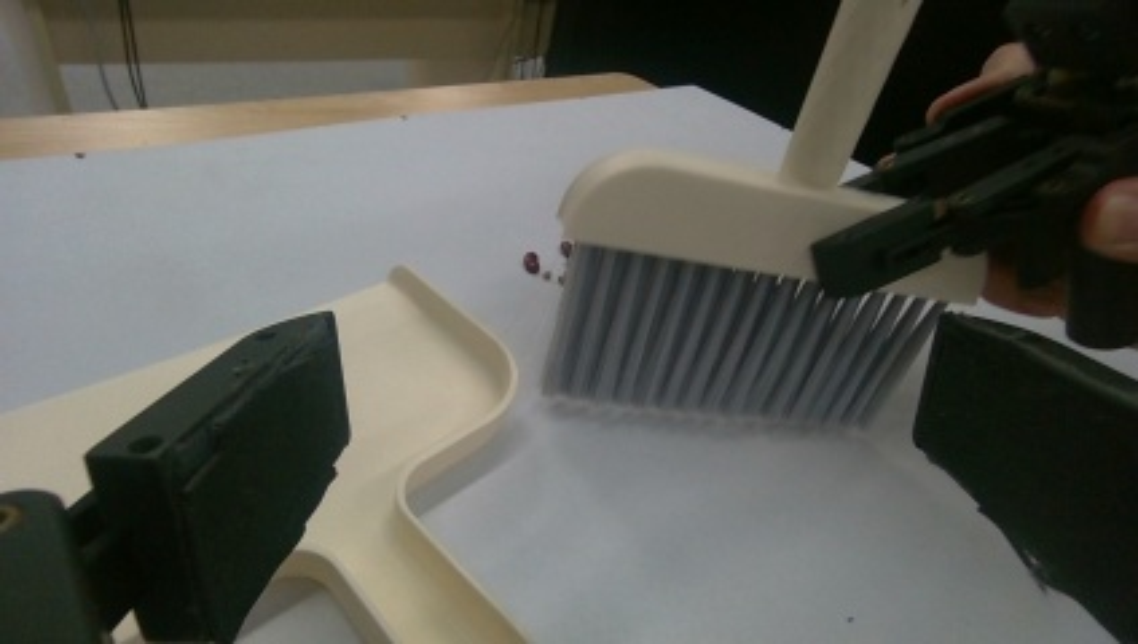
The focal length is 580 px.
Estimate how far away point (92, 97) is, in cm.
123.3
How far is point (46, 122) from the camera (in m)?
0.359
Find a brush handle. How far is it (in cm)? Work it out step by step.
Position in the image: (868, 44)
Opposite edges: (815, 74), (873, 100)
Span in pixels = √((873 − 815)² + (100 − 74)²) = 64 px
Physical span ≈ 2.0 cm
Distance from the camera = focal length × physical span ÷ span in pixels = 580 × 2.0 ÷ 64 = 18.1 cm
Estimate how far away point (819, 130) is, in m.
0.185
